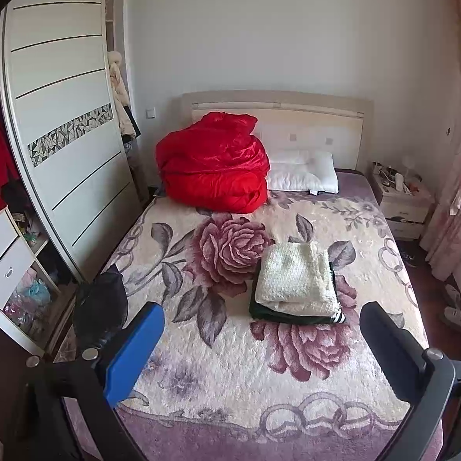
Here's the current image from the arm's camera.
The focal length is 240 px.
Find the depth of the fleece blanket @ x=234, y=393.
around 61 cm
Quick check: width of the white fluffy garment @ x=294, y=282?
around 28 cm
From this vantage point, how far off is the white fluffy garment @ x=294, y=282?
around 87 cm
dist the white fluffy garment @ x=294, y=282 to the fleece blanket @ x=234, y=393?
around 45 cm
